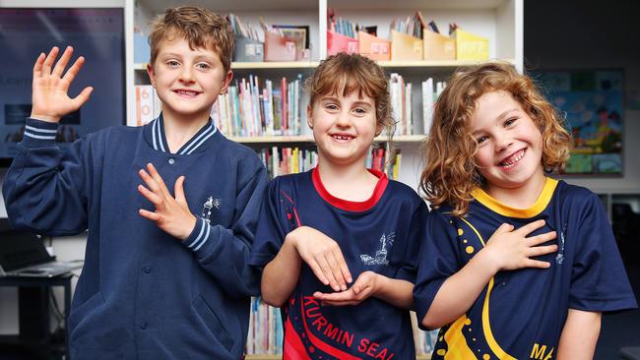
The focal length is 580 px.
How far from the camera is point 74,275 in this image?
9.37 ft

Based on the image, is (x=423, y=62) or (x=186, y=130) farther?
(x=423, y=62)

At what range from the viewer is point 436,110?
1.32 m

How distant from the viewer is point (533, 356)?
3.50ft

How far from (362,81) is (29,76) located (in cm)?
237

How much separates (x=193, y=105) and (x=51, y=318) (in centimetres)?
249

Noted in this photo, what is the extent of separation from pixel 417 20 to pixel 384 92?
164cm

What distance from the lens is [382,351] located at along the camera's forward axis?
1125 millimetres

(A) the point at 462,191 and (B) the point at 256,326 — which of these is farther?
(B) the point at 256,326

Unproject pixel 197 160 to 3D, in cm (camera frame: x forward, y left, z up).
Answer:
(119, 25, 4)

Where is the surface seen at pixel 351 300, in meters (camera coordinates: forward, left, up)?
(1.07, -0.06, -0.22)

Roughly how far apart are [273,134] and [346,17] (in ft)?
2.50

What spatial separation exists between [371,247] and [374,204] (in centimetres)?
9

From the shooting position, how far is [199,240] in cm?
109

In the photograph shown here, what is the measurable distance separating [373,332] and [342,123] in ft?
1.38

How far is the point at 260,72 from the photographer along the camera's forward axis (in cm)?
283

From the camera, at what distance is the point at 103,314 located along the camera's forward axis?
111cm

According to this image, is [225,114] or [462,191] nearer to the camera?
[462,191]

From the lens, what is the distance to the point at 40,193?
112 cm

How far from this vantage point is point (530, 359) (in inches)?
41.9

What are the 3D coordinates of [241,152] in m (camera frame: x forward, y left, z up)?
(1.24, 0.17, 0.06)
